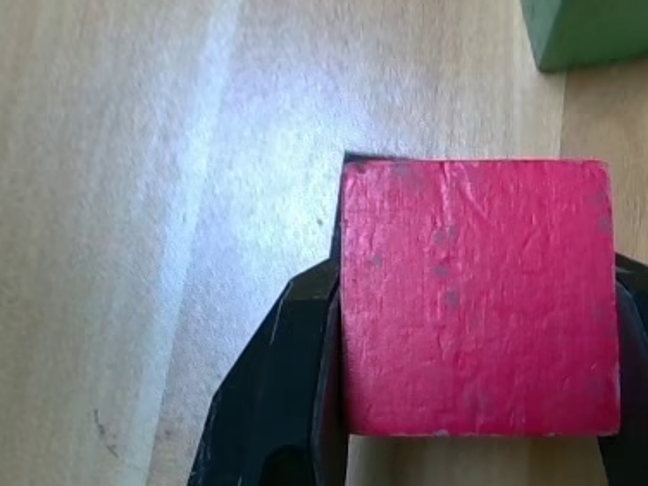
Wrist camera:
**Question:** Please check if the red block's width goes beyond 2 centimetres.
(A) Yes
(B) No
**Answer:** (A)

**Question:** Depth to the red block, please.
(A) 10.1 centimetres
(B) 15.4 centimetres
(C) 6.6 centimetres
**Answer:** (A)

